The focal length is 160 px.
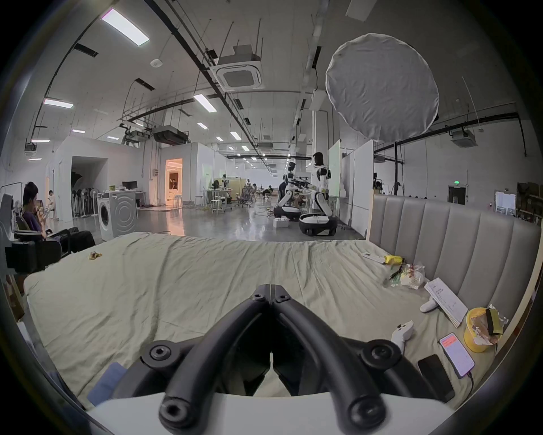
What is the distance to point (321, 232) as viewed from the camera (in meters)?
2.820

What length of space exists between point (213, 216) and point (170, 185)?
3753 millimetres

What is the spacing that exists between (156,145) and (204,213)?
15.451 feet

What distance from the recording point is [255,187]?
7.028m

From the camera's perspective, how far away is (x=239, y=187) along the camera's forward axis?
22.377 ft

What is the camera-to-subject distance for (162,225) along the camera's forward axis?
3.517 m

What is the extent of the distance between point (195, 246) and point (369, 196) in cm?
266.0

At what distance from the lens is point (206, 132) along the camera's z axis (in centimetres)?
686.8

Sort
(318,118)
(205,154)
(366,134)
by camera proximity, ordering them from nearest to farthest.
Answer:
(366,134) → (318,118) → (205,154)

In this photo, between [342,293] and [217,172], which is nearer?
[342,293]

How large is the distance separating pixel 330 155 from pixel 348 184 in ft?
3.711

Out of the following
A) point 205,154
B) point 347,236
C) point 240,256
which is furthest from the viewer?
point 205,154

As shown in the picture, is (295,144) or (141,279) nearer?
(141,279)

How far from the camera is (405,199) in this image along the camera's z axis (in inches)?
26.36

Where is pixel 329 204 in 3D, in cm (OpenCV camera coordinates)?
(113.2, -25.9, 301.3)

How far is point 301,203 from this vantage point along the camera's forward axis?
225.86 inches

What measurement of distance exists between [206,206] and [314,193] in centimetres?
472.5

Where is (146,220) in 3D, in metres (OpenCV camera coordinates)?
(-3.777, 0.079, 3.898)

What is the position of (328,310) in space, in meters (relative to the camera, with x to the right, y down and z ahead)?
(0.171, 0.278, 0.414)

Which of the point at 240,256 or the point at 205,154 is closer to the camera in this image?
the point at 240,256

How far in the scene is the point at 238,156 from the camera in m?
7.082

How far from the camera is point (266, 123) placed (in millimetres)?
7145

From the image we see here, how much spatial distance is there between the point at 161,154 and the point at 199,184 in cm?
265.7
